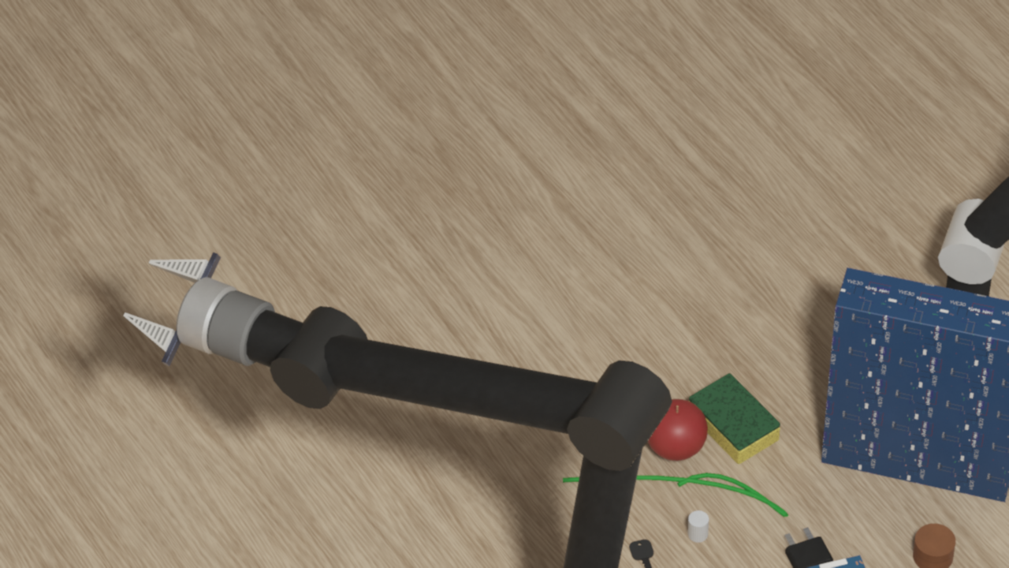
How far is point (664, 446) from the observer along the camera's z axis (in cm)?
353.6

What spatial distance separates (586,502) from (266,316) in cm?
38.7

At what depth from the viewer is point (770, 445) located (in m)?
3.583

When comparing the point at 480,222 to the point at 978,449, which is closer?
the point at 978,449

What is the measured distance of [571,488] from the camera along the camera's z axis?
11.653 feet

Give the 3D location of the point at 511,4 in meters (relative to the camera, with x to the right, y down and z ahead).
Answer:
(0.008, -0.353, 4.046)

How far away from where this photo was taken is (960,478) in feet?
11.541

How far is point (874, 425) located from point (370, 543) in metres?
0.565

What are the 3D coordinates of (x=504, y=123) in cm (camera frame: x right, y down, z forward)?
(0.0, -19.6, 391.3)

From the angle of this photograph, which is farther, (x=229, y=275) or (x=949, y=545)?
(x=229, y=275)

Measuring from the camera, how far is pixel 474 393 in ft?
10.031

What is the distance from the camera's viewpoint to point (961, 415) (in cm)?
343.6

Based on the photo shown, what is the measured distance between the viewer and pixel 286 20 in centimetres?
403.5

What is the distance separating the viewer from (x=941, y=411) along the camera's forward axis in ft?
11.288

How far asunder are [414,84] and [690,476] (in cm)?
69.0

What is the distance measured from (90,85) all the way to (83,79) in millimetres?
14

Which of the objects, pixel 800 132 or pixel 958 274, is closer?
pixel 958 274
